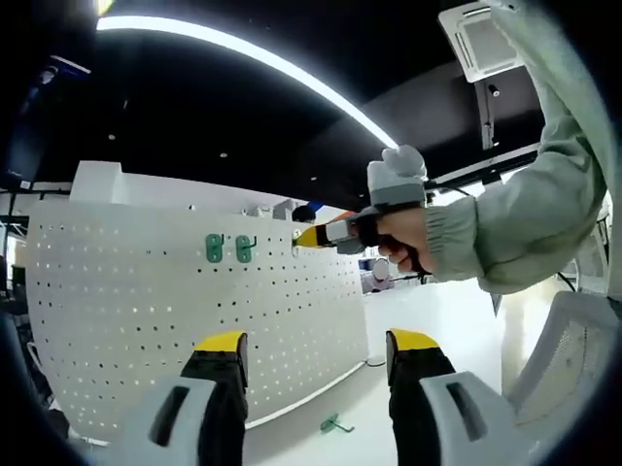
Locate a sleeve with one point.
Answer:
(506, 213)

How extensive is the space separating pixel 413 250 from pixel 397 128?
10.458ft

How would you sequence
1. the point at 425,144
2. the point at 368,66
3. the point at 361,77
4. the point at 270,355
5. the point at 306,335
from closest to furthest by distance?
the point at 270,355
the point at 306,335
the point at 368,66
the point at 361,77
the point at 425,144

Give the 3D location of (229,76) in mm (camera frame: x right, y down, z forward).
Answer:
(-852, -1616, 1455)

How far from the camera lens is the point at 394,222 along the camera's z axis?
0.21 meters

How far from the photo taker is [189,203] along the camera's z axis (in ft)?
8.01

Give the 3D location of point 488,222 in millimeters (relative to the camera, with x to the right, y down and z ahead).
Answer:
(169, -14, 147)

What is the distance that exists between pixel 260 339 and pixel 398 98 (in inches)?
112.30

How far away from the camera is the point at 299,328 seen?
1.174 ft

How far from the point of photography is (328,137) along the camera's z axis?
2.72 meters

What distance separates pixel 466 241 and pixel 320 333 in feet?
1.08

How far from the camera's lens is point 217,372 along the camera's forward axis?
6.6cm

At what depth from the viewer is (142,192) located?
1.96 meters

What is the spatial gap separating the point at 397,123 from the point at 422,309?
2.71m

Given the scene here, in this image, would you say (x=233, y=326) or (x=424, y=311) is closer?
(x=233, y=326)

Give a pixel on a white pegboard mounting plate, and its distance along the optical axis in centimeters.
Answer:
(145,311), 18.5 centimeters

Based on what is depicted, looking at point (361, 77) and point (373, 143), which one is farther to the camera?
point (373, 143)

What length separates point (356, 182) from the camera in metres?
4.00

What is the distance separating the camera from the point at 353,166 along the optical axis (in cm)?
350.1
